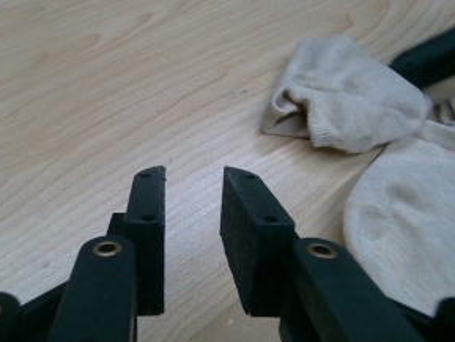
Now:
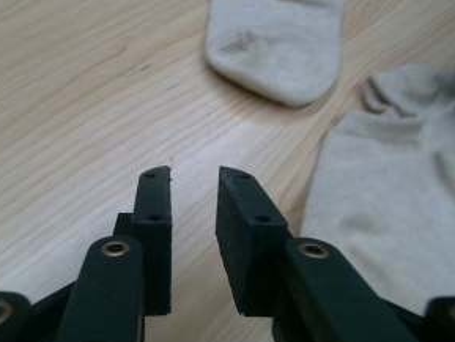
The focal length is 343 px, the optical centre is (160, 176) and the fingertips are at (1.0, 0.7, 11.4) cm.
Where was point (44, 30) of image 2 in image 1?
[155, 55]
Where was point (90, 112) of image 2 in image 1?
[200, 125]
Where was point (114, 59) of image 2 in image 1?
[216, 82]
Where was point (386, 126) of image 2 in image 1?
[452, 135]
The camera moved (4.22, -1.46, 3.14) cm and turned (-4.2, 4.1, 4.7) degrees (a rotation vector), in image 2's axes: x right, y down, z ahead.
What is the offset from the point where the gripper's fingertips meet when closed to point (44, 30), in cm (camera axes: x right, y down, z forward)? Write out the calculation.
Match in image 1: (155, 55)
Lens distortion: small
With the camera's turn undone = (155, 55) rotated by (4.2, -4.1, -4.7) degrees = (119, 27)
Shift in x = 119 - 44 = 75 px
Pixels from centre = 119 - 160 = -41 px
Depth = (focal length * move right - pixels from centre * move ahead) / shift = (343 * 4.22 - (-41) * 3.14) / 75 = (1447.46 - (-128.74)) / 75 = 1576.2 / 75 = 21.0 cm
Right of the camera = (x - centre x) * depth / focal length = (44 - 160) * 21.0 / 343 = -7.1 cm
Down from the camera = (y - centre y) * depth / focal length = (30 - 176) * 21.0 / 343 = -8.9 cm
From the fingertips = (right, down, depth) - fingertips = (-7.1, -8.9, 21.0) - (1.0, 0.7, 11.4) = (-8.1, -9.6, 9.6) cm
Between the fingers? no
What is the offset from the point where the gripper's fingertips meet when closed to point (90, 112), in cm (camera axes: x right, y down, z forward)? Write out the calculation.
Match in image 1: (200, 125)
Lens distortion: small
With the camera's turn undone = (200, 125) rotated by (4.2, -4.1, -4.7) degrees = (170, 97)
Shift in x = 170 - 90 = 80 px
Pixels from centre = 170 - 160 = 10 px
Depth = (focal length * move right - pixels from centre * move ahead) / shift = (343 * 4.22 - 10 * 3.14) / 80 = (1447.46 - 31.4) / 80 = 1416.06 / 80 = 17.7 cm
Right of the camera = (x - centre x) * depth / focal length = (90 - 160) * 17.7 / 343 = -3.6 cm
Down from the camera = (y - centre y) * depth / focal length = (112 - 176) * 17.7 / 343 = -3.3 cm
From the fingertips = (right, down, depth) - fingertips = (-3.6, -3.3, 17.7) - (1.0, 0.7, 11.4) = (-4.6, -4.0, 6.3) cm
Between the fingers? no
